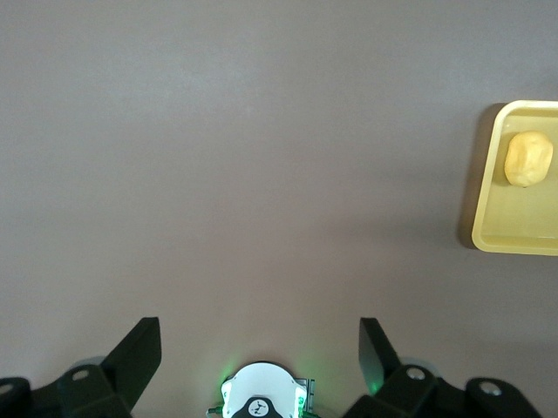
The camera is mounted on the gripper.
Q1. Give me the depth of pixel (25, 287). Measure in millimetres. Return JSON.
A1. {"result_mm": 722}

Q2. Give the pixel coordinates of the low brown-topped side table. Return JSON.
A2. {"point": null}

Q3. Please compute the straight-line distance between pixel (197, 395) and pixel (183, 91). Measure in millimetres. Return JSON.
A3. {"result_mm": 651}

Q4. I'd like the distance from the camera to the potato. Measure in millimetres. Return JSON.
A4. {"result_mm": 548}

